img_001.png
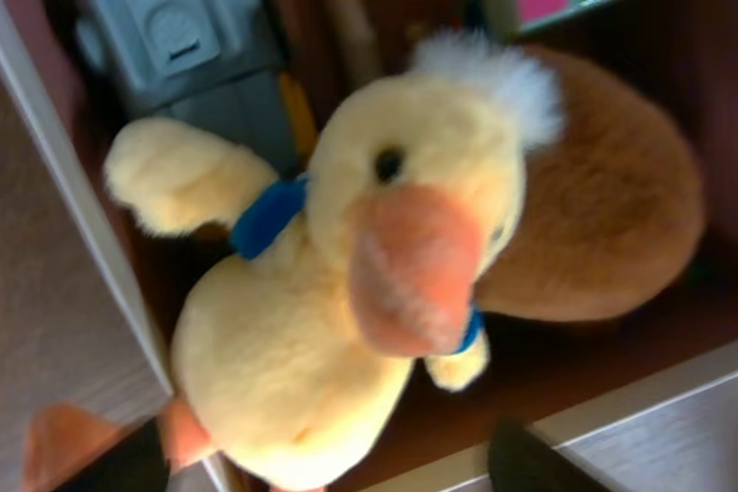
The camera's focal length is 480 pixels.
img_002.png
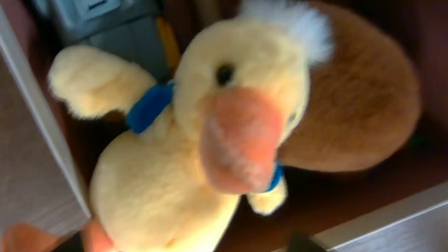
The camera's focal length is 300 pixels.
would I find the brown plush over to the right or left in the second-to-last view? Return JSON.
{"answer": "right"}
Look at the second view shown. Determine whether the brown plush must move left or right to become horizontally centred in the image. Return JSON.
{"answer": "left"}
